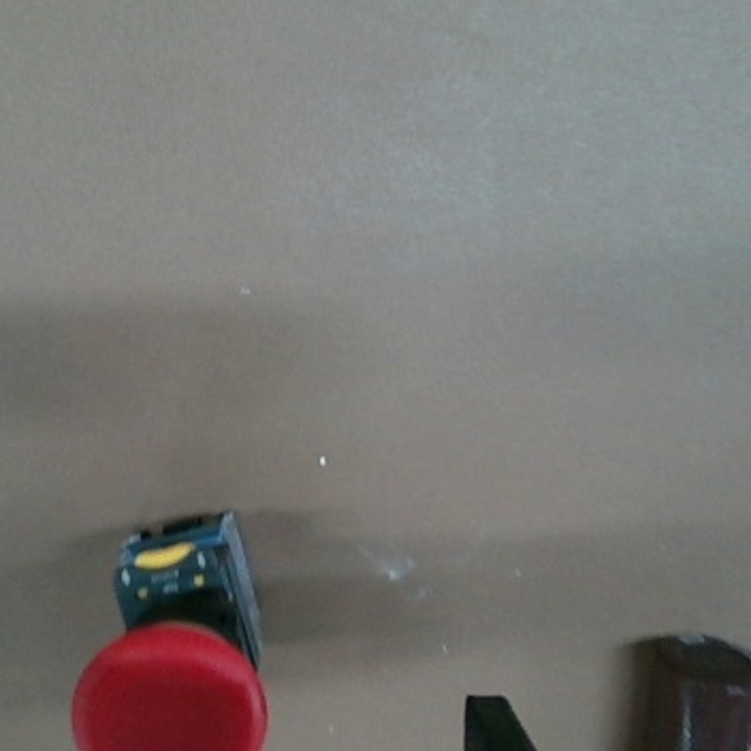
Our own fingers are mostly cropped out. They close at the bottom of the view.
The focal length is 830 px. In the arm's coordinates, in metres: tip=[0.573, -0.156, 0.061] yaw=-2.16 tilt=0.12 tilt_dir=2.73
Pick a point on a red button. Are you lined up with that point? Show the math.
Red button: pixel (169, 713)
Where the gripper would land: (227, 691)
Error right in the picture ≈ -0.012 m
Error up in the picture ≈ -0.005 m
Picture right, in the arm's axes = (cos(yaw), sin(yaw)) = (cos(-2.16), sin(-2.16)) = (-0.556, -0.831)
Picture up, in the arm's axes = (-sin(yaw), cos(yaw)) = (0.831, -0.556)
Move = error right × picture right + error up × picture up = -0.012 × (-0.556, -0.831) + (-0.005) × (0.831, -0.556) = (0.003, 0.013) m
New position = tip + move = (0.573, -0.156) + (0.003, 0.013) = (0.576, -0.143) m
Distance to move = √(0.003² + 0.013²) = 0.013 m
Lined up (within 0.02 m)? 0.013 < 0.02, so yes
